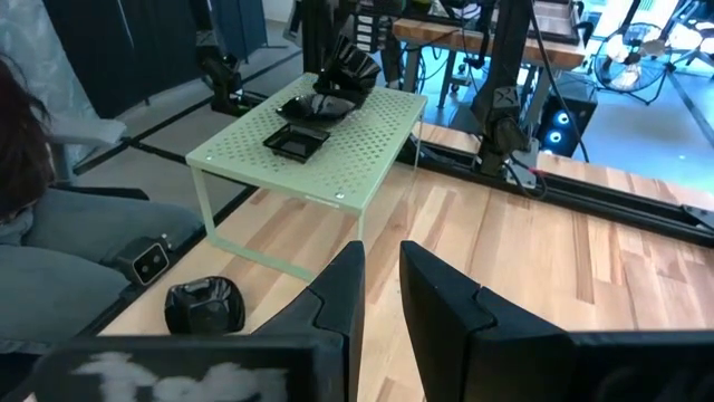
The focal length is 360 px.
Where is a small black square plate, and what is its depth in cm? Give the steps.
Pixel: (296, 141)
Endpoints: (270, 136), (319, 148)
Size in the image = √((319 − 270)² + (148 − 136)²) = 50 px
True size ≈ 6.5 cm
Distance from the camera = focal length × true size / size in the image = 360 × 6.5 / 50 = 46.8 cm
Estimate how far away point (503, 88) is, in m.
0.575
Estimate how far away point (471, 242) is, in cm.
55.8
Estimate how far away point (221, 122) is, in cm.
265.7
